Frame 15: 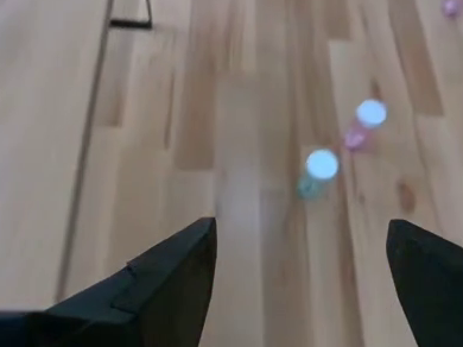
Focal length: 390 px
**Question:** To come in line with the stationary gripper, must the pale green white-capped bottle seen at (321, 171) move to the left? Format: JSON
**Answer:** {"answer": true}

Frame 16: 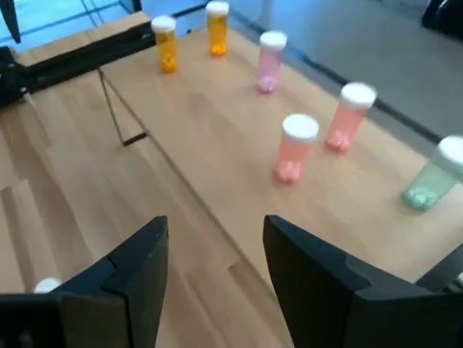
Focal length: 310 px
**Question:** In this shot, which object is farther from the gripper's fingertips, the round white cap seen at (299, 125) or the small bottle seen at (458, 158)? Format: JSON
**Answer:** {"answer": "small bottle"}

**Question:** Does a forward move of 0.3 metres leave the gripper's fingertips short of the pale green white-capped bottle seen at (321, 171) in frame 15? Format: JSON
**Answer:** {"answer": false}

